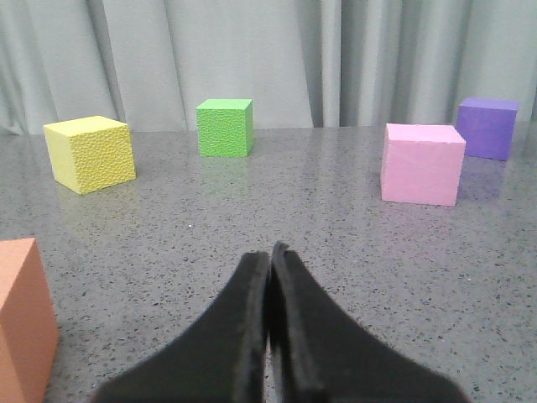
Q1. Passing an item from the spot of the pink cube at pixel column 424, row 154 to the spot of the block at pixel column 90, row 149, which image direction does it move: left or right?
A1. Left

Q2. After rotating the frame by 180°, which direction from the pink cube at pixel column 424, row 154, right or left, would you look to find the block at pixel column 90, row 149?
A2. Right

